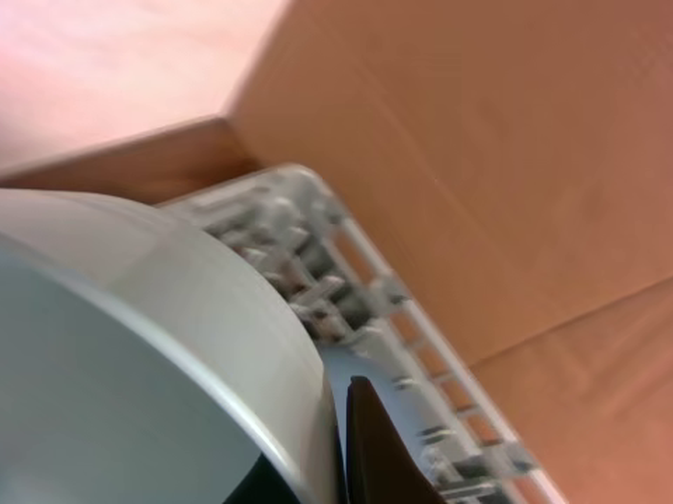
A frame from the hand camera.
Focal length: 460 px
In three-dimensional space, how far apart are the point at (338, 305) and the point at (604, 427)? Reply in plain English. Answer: Just about 28.7 centimeters.
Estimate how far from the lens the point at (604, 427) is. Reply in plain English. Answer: 44.1 centimeters or so.
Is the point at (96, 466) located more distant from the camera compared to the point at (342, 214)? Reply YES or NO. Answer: NO
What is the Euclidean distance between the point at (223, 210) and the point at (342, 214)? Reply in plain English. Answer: Around 11.0 centimeters, point to point.
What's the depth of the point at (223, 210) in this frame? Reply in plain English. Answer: Around 39.1 centimeters.
